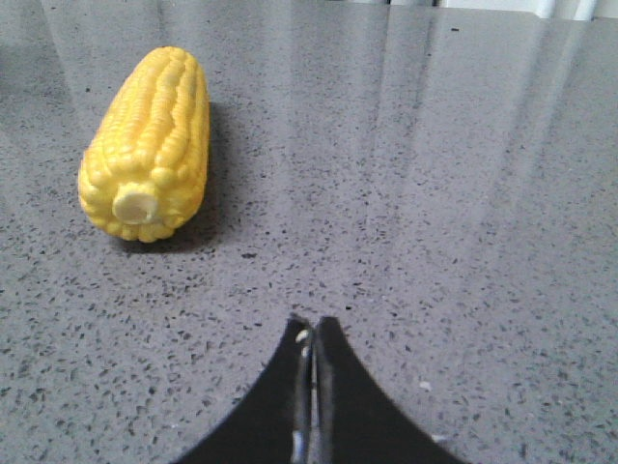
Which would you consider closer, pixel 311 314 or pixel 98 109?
pixel 311 314

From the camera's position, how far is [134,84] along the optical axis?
0.23 metres

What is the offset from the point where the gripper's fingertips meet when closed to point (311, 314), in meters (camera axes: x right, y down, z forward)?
(-0.001, 0.004, 0.063)

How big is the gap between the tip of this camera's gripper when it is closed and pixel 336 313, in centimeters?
6.5

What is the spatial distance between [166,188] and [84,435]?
8.8 cm

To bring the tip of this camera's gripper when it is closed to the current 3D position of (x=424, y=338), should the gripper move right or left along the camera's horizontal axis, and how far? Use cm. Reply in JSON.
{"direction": "right", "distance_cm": 4.0}

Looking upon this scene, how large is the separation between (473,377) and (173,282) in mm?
118

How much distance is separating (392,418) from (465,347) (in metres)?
0.11

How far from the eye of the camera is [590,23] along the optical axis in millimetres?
575

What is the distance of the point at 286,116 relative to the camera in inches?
12.73

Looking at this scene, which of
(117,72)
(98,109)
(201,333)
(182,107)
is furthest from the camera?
(117,72)

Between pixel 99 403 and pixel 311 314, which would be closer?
pixel 99 403

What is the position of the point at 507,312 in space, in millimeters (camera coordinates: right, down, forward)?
(76, 35, 186)

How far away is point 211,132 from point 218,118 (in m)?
0.02

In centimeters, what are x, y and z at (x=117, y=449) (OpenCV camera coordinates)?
(-5.6, 6.5, 13.6)

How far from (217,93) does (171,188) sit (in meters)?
0.18

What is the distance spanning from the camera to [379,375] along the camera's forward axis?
160mm

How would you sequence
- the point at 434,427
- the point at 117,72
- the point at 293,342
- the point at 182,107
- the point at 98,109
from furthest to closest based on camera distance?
the point at 117,72, the point at 98,109, the point at 182,107, the point at 434,427, the point at 293,342

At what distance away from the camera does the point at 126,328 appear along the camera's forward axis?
17.1 cm

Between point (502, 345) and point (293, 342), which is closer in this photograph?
point (293, 342)

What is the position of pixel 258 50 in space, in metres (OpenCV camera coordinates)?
(-0.050, -0.157, 0.435)

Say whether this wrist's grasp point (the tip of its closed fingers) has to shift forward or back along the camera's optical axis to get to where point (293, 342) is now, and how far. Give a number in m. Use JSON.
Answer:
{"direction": "back", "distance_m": 0.019}

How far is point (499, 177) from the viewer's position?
0.27 metres

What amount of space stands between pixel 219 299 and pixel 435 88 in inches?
10.79

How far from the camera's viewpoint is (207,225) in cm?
22.1

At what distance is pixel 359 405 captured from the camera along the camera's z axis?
0.248 ft

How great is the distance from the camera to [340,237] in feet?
0.72
